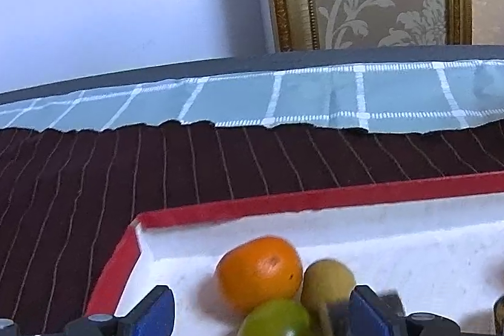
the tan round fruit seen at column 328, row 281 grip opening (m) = 0.024
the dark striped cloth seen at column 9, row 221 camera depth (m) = 0.332
